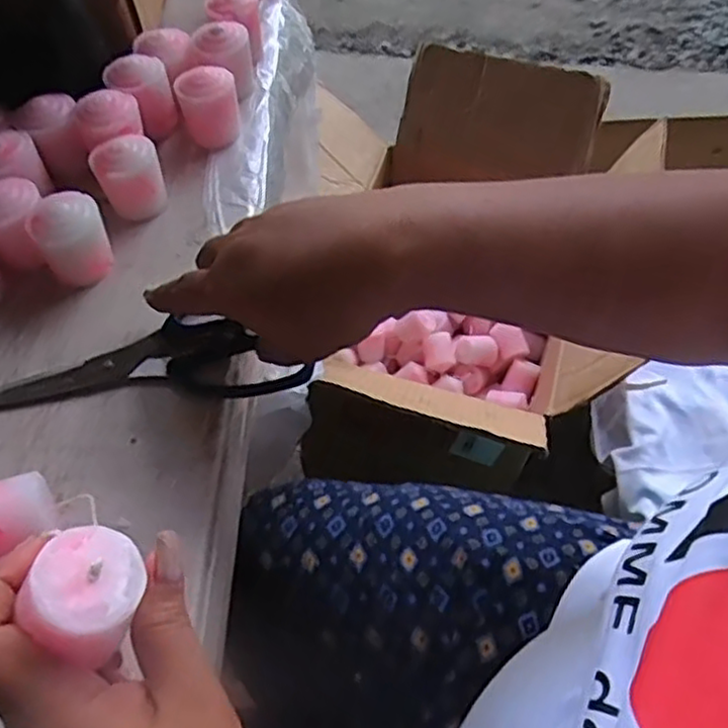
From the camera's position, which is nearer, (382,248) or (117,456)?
(382,248)

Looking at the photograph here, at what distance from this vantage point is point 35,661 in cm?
21.3

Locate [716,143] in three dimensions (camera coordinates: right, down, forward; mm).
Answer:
(568, -356, 1139)

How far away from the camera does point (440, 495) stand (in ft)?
1.602

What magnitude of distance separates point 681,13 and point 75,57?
1884 mm

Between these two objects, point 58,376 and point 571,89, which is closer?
point 58,376

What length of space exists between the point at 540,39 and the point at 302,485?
5.650ft

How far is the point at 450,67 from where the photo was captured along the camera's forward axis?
2.924ft

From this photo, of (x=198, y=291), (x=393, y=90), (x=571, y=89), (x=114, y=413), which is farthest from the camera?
(x=393, y=90)

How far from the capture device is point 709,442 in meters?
0.860

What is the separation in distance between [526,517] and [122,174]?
1.058ft

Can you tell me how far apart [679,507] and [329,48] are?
1.849 m

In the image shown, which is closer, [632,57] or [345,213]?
[345,213]

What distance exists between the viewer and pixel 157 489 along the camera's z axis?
333mm

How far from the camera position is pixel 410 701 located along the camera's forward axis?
0.410m

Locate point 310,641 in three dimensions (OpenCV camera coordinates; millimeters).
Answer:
(-35, 181, 460)

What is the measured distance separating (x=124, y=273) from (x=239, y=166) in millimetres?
108

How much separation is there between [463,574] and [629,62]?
70.39 inches

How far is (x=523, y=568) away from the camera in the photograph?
0.409m

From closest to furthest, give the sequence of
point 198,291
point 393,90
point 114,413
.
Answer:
1. point 198,291
2. point 114,413
3. point 393,90

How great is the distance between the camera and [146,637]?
234 mm

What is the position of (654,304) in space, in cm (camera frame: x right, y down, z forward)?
(13.1, -2.7, 31.9)

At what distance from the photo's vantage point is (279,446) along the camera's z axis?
2.061 feet
